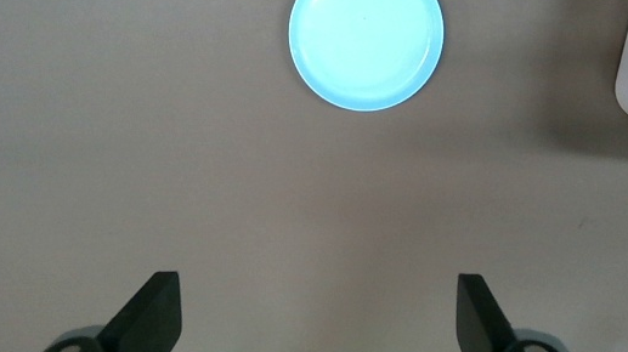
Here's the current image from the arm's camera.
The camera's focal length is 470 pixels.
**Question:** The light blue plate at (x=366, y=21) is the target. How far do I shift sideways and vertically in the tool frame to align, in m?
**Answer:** Move 0.032 m right and 0.149 m up.

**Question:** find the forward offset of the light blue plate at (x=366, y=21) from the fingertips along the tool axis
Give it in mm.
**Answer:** It's 418 mm.

